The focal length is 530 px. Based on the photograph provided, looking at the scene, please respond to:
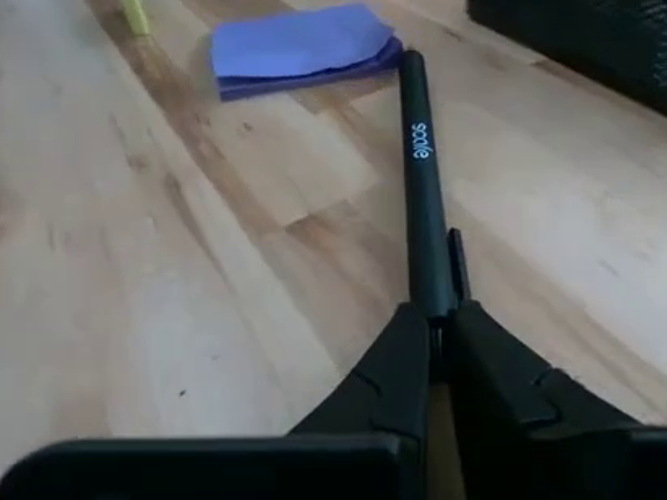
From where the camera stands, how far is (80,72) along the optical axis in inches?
9.25

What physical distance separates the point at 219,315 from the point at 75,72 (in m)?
0.17

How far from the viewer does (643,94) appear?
0.17 metres

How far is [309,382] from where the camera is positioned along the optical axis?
0.358 feet

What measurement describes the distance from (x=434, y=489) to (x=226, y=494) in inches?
2.53

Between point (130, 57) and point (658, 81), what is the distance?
21.4 centimetres

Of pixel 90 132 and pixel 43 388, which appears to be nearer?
pixel 43 388

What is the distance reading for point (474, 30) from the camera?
224 mm

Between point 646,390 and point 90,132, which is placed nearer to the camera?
point 646,390

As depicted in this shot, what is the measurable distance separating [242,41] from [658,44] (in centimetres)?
16.1

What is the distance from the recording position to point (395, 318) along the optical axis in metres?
0.10

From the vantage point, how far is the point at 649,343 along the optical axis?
104 mm

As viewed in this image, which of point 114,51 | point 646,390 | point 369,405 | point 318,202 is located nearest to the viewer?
point 369,405

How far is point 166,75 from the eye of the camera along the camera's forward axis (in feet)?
0.73

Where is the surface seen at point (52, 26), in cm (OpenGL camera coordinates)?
(-14.2, 11.4, -28.0)

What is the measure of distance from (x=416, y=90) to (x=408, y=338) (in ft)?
0.36

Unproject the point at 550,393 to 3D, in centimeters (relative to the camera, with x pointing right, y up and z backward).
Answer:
(2.8, -1.8, -6.5)

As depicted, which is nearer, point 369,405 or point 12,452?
point 369,405

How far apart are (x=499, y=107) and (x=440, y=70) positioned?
0.116 ft

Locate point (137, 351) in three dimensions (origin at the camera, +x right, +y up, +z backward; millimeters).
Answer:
(-43, -22, -121)

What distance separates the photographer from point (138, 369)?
0.12 m

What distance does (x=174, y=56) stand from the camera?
9.29 inches

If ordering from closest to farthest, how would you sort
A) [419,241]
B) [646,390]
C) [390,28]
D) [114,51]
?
[646,390] → [419,241] → [390,28] → [114,51]
